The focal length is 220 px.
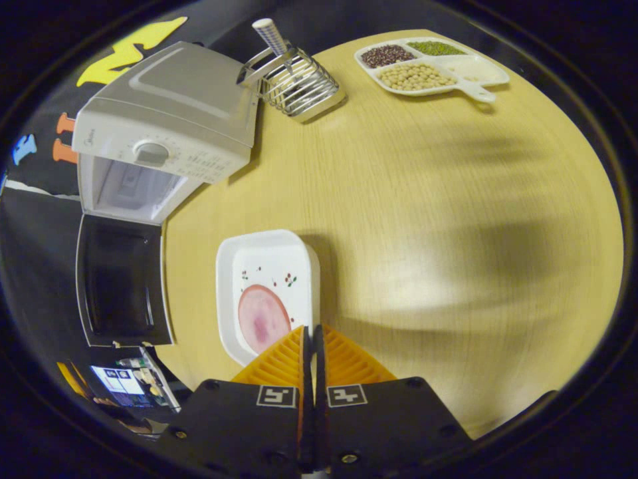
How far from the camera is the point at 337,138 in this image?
189 millimetres

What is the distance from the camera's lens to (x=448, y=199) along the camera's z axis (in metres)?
0.128

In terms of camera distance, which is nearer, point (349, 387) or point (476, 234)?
point (349, 387)

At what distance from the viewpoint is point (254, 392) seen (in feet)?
0.192

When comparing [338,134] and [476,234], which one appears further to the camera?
[338,134]

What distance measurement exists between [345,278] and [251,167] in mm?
206

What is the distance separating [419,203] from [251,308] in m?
0.188

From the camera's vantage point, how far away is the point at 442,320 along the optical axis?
0.387ft

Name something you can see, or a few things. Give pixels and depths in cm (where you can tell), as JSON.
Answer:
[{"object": "square white plate", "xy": [277, 266], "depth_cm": 18.8}, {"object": "microwave", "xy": [171, 120], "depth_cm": 14.5}, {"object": "wire basket", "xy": [297, 86]}]

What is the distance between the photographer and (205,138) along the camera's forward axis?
184mm

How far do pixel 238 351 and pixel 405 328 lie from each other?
17.6 centimetres

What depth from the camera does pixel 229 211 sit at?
0.902 ft

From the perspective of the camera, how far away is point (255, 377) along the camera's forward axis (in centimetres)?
7.7

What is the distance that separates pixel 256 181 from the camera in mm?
250

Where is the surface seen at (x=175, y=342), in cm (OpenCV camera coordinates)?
(-35.1, 28.9, 37.9)

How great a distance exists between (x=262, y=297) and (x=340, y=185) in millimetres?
139

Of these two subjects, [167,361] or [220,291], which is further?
[167,361]

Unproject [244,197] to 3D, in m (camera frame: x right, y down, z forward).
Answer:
(-0.095, -0.062, 0.259)
